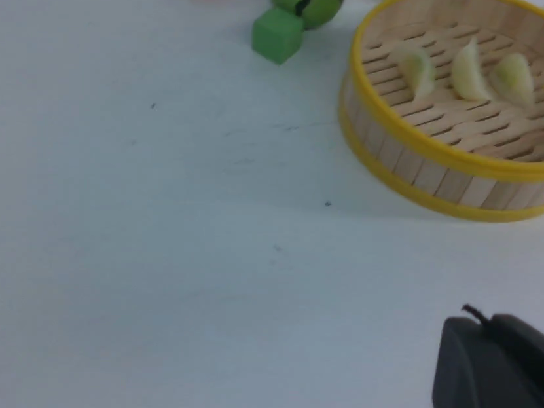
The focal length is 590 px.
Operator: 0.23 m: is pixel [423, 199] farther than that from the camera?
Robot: yes
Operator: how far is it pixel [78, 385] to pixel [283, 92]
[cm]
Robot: About 31.2 cm.
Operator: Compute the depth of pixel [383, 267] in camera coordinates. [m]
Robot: About 0.443 m from the camera.
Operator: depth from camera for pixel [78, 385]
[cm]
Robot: Estimated at 36.0 cm.
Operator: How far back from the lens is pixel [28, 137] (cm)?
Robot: 47.8 cm from the camera.
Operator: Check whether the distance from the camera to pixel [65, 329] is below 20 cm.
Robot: no
